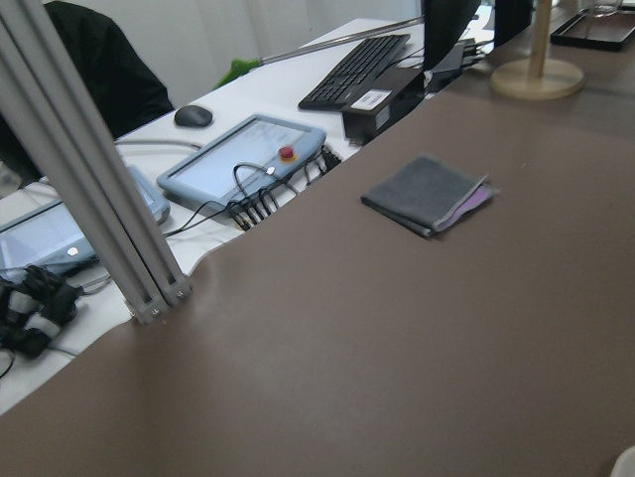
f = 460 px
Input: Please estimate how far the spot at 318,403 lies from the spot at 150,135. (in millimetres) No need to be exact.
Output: 814 mm
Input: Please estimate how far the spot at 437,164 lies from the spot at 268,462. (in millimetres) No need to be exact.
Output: 414 mm
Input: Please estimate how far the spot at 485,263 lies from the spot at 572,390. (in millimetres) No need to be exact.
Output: 153 mm
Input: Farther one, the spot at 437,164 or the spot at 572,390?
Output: the spot at 437,164
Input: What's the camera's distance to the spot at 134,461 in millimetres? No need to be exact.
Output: 415 mm
